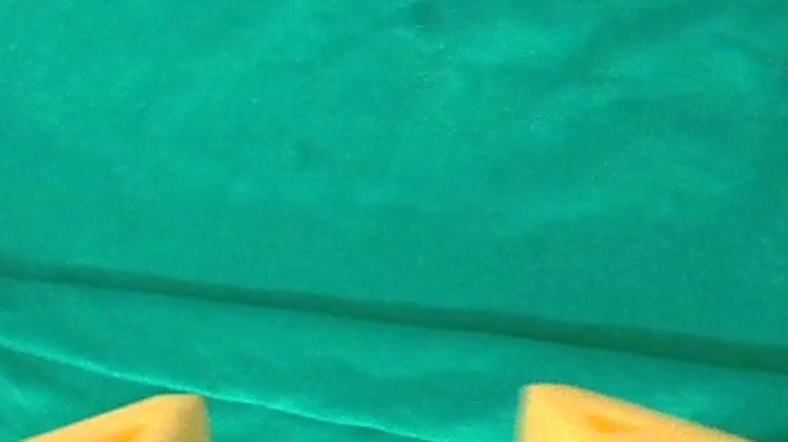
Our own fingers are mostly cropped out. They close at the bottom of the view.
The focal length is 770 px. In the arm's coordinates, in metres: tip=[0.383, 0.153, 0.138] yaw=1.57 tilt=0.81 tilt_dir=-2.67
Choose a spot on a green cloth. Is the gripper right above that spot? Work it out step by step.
Green cloth: at (350, 53)
Going straight down, the gripper lands at: (563, 377)
Gap right in the picture ≈ -0.055 m
Gap up in the picture ≈ 0.096 m
Picture right, in the arm's axes = (cos(yaw), sin(yaw)) = (cos(1.57), sin(1.57)) = (0.001, 1.000)
Picture up, in the arm's axes = (-sin(yaw), cos(yaw)) = (-1.000, 0.001)
Move = gap right × picture right + gap up × picture up = -0.055 × (0.001, 1.000) + 0.096 × (-1.000, 0.001) = (-0.096, -0.055) m
Target = tip + move = (0.383, 0.153) + (-0.096, -0.055) = (0.287, 0.098) m
Length of the move = √((-0.096)² + (-0.055)²) = 0.111 m
Lined up (within 0.02 m)? 0.111 ≥ 0.02, so no
